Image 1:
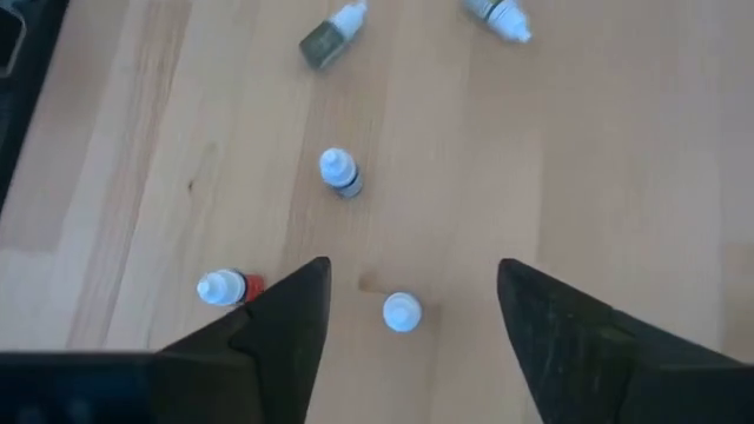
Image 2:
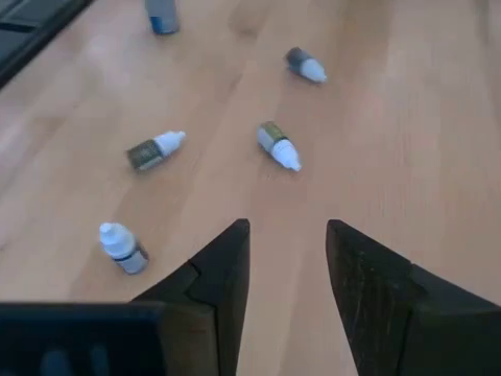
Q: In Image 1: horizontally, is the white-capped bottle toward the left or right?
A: Right.
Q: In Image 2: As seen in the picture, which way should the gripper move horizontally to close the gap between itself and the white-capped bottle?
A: Left.
